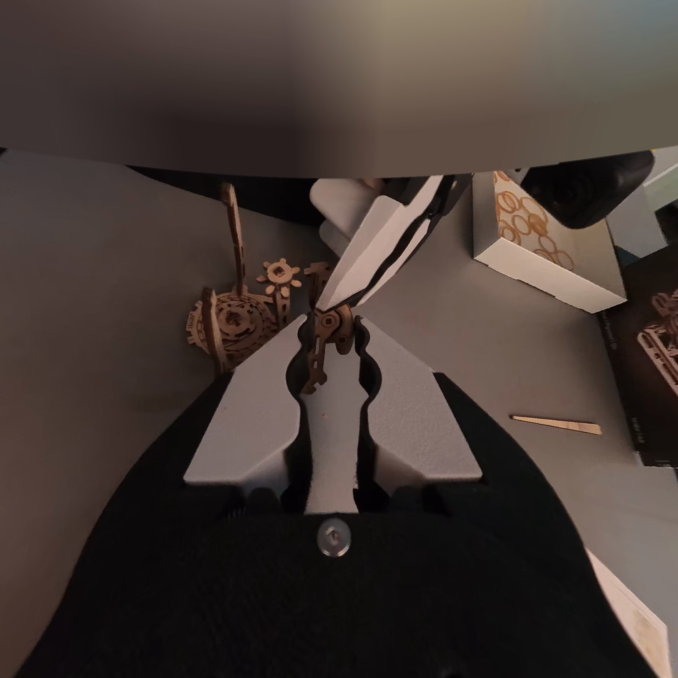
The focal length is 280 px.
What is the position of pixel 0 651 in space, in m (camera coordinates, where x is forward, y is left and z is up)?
(0.104, 0.124, -0.114)

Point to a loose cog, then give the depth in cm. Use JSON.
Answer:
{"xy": [279, 273], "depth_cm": 11.2}

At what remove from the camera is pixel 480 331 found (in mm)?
251

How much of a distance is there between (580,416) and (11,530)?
381 mm

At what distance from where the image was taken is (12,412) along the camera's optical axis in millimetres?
127

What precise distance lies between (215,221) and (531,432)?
0.291m

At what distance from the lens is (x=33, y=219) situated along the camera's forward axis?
157 mm

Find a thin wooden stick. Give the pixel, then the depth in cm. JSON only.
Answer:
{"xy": [559, 424], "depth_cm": 24.1}

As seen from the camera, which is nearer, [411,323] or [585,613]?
[585,613]

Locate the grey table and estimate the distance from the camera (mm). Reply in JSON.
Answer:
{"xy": [458, 367], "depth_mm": 229}

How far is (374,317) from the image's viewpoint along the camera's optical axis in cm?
21.6

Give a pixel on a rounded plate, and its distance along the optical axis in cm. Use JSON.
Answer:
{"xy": [335, 328], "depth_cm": 14.7}

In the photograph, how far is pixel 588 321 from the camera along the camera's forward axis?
0.317 m

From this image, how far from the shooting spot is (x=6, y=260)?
14.6 centimetres

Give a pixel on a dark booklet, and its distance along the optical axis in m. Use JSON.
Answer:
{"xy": [649, 367], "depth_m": 0.271}

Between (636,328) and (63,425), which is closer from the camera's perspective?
(63,425)

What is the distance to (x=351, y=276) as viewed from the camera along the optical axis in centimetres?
14.5

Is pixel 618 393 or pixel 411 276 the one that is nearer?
pixel 411 276

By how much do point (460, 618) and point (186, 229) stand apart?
8.61 inches

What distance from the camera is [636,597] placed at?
212 millimetres

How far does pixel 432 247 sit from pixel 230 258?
18.1cm

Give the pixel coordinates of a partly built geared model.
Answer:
(227,326)

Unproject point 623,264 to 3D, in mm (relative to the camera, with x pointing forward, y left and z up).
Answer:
(393, -393, 103)
